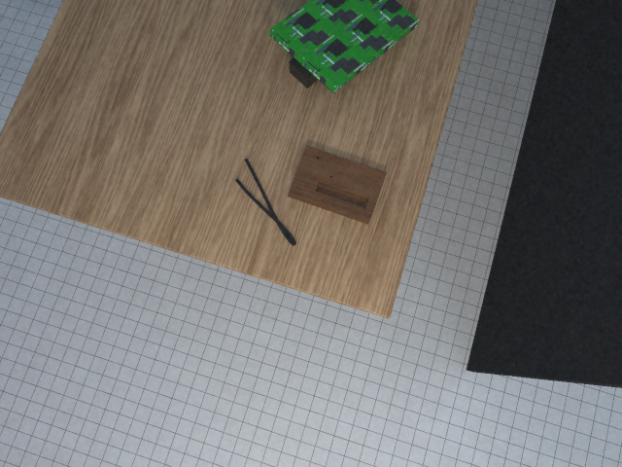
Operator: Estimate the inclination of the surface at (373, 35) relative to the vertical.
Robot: 78 deg
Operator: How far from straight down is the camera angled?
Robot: 13 deg
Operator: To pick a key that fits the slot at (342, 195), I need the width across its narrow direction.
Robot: 2.0 centimeters
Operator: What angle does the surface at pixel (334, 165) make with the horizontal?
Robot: 0 deg
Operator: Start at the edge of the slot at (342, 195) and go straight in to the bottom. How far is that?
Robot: 0.9 centimeters
